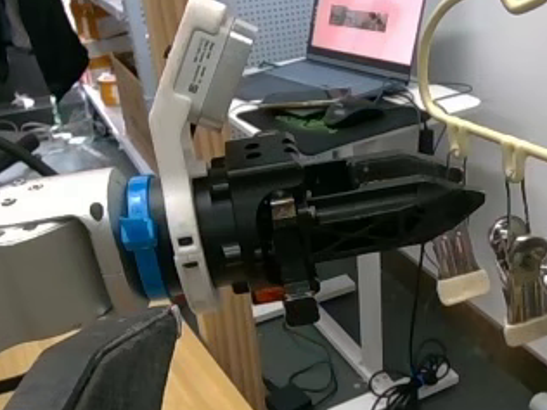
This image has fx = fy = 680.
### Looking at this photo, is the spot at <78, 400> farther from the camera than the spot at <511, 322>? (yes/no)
no

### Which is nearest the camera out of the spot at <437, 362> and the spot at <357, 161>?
the spot at <357, 161>

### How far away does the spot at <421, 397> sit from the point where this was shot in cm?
134.5cm

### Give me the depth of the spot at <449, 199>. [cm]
26.7cm

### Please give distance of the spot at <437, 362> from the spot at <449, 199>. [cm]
117.9cm

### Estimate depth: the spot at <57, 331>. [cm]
27.5cm

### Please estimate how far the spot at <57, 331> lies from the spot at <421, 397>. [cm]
118.9cm

